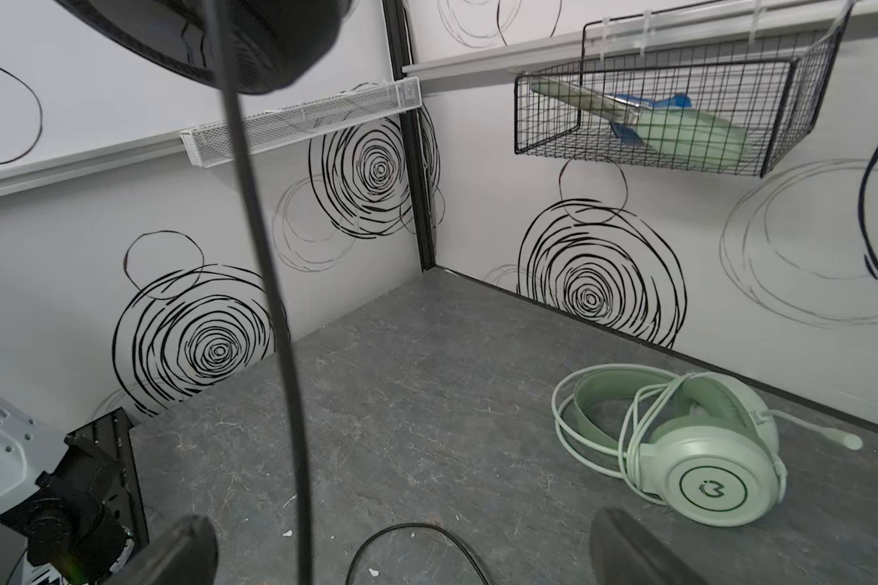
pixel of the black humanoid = not in this picture
mint headset in frame = yes
